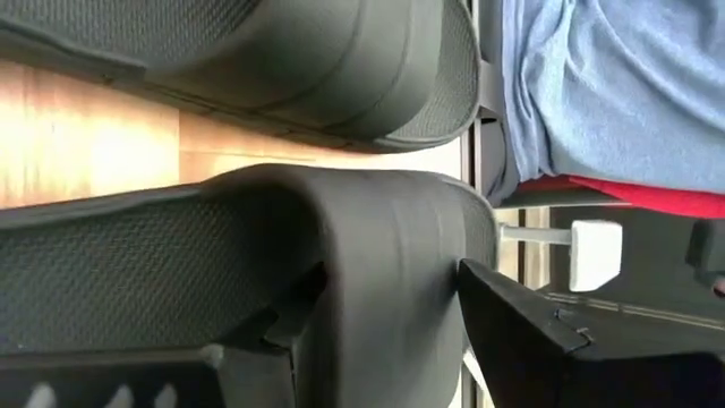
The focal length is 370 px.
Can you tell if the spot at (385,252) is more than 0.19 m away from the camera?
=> No.
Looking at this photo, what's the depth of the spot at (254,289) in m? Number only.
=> 0.104
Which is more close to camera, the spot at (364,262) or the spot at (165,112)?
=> spot at (364,262)
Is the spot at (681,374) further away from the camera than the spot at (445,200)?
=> No.
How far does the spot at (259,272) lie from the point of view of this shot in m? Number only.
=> 0.104
